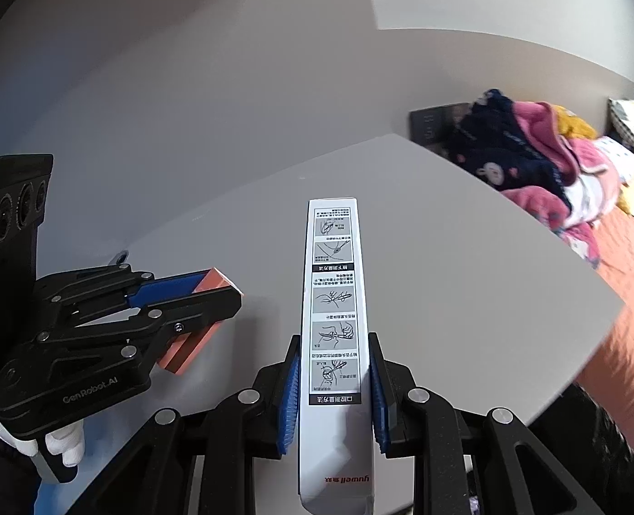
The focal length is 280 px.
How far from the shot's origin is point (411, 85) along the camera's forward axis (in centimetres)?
44.9

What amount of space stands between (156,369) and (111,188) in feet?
1.08

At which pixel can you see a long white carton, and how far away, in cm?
(334, 314), 10.9 cm

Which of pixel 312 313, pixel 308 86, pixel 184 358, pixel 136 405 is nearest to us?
pixel 312 313

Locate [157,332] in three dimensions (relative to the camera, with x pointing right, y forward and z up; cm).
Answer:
(-6.8, 10.1, -3.0)

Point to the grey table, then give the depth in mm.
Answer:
[471,264], 246 mm

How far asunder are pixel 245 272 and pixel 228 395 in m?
0.14

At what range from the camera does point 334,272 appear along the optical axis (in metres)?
0.12

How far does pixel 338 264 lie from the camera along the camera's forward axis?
0.407 ft

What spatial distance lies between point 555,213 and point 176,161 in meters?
0.62

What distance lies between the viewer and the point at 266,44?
1.099 ft

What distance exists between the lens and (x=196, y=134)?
392 mm

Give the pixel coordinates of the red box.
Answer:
(200, 336)

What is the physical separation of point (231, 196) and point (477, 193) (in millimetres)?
386

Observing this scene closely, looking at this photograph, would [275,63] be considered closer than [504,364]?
No

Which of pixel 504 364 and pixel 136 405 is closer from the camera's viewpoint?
pixel 504 364

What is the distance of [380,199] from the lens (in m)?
0.35

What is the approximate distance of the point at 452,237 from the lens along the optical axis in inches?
10.92

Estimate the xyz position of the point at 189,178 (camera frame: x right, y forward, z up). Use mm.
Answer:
(-220, 433, 138)

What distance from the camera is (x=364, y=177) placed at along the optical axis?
1.323 feet
